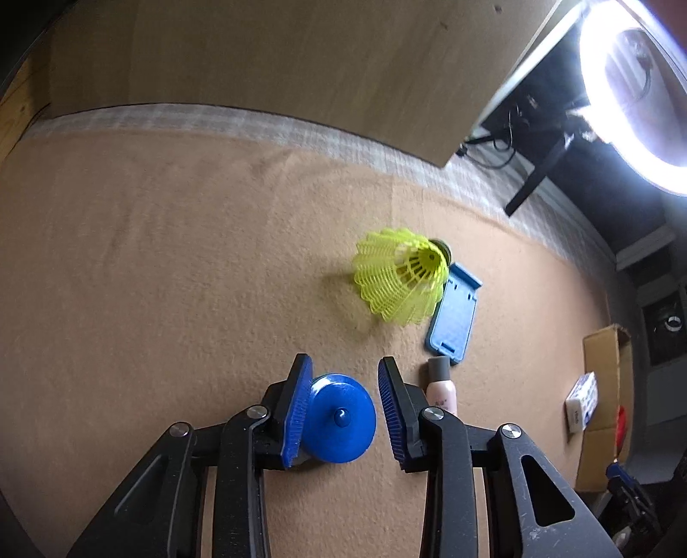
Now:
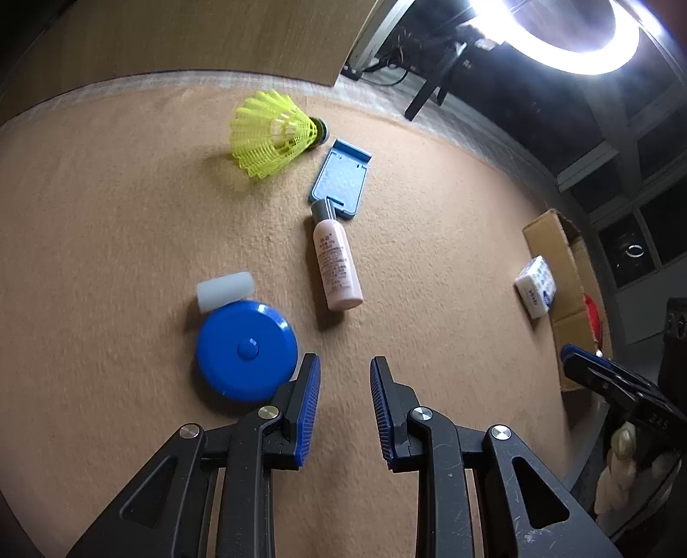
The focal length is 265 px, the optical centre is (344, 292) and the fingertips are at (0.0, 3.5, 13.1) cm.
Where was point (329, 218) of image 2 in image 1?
[446, 378]
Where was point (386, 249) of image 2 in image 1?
[478, 392]
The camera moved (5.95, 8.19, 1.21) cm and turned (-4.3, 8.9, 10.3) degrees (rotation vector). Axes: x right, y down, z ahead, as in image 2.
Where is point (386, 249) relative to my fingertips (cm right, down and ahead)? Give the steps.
In image 1: (478, 392)
Lens distortion: too large to triangulate
Depth by eye ≈ 19.6 cm
Right of the camera ≈ 3.2 cm
Down from the camera ≈ -3.3 cm
Offset = (right, down, depth) − fingertips = (3.2, -3.3, 19.6) − (0.0, 3.5, 13.1) = (3.2, -6.8, 6.5) cm
Is that point where the fingertips would close? no
